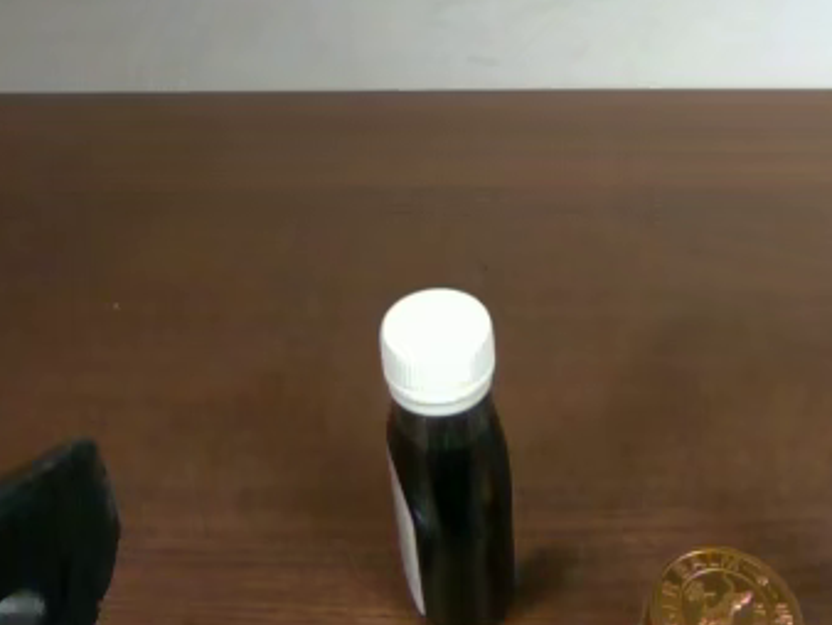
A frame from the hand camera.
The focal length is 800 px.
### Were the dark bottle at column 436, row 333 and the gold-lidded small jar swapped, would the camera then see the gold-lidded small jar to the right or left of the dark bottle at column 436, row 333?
left

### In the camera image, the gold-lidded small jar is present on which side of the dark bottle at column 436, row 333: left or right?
right

